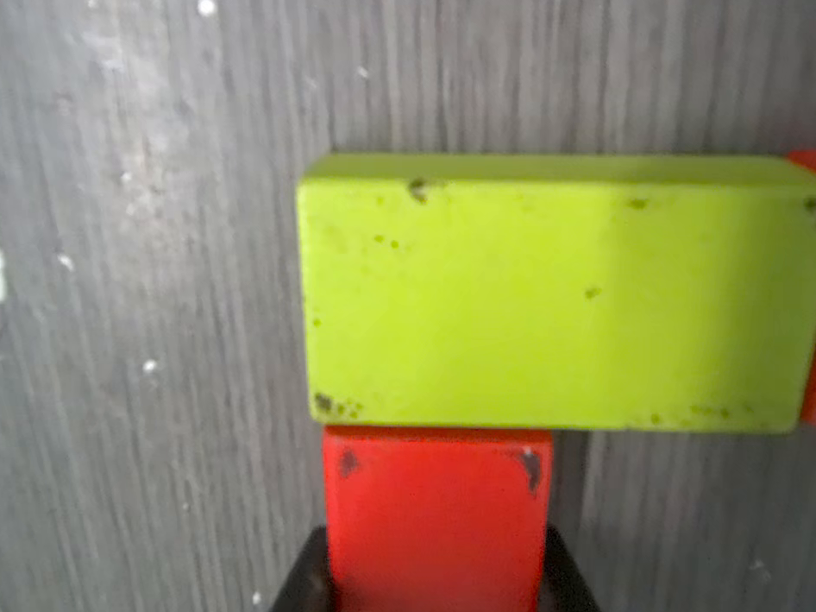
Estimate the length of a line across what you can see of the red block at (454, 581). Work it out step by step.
True span: about 2.7 cm
Edge pixels: (333, 581), (539, 581)
Apparent span = 539 - 333 = 206 px
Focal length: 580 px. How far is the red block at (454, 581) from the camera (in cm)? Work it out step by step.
Distance = focal length * true span / apparent span = 580 * 2.7 / 206 = 7.6 cm
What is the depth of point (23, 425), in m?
0.094
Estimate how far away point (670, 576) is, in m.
0.096
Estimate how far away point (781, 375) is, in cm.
6.5
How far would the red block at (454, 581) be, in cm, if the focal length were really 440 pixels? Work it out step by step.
Distance = focal length * true span / apparent span = 440 * 2.7 / 206 = 5.8 cm
